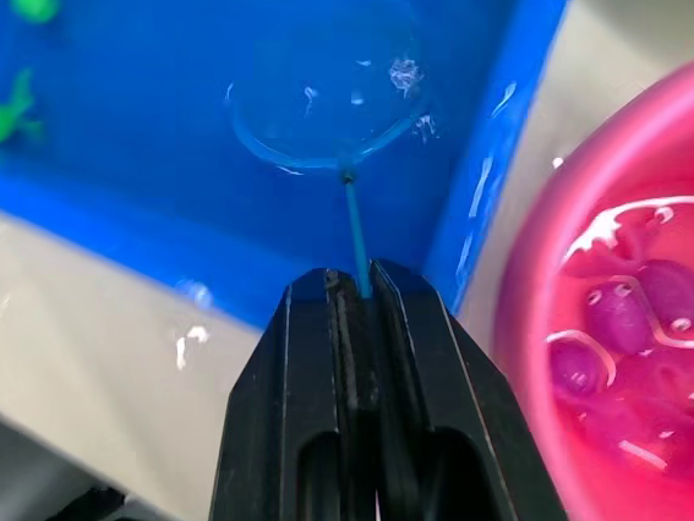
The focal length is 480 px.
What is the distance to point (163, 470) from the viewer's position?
8.43 inches

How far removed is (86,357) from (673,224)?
0.822 ft

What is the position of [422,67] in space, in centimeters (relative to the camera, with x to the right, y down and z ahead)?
(2.7, -6.8, 16.8)

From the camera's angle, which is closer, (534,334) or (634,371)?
(534,334)

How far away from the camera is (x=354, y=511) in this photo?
0.063 meters

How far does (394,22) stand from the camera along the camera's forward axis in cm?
17.5

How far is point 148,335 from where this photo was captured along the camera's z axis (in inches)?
8.64

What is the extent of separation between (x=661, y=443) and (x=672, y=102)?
0.112 m

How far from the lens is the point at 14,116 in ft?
0.691

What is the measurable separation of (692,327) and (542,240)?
9.0 centimetres

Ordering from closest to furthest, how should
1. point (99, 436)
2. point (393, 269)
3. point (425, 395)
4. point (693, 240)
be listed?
point (425, 395), point (393, 269), point (693, 240), point (99, 436)

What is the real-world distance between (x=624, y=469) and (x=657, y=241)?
0.074 m

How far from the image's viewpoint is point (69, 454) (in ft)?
0.736

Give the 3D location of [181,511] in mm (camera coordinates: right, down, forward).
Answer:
(-73, 111, 211)

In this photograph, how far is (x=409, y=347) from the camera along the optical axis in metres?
0.065

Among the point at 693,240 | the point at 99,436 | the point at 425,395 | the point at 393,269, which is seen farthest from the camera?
the point at 99,436

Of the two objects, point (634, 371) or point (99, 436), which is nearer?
point (634, 371)

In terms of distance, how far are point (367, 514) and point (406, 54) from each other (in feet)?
0.499

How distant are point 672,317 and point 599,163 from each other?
0.084m

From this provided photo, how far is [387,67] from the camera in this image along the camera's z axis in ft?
0.562

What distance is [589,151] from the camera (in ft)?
0.347

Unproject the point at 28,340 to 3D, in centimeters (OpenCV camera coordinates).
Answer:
(-16.2, 4.1, 24.0)

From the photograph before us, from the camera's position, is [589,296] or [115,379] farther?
[115,379]
